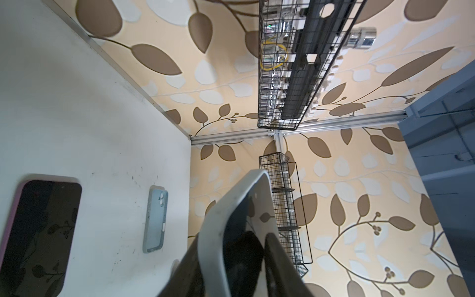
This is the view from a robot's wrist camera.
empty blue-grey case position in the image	(155, 218)
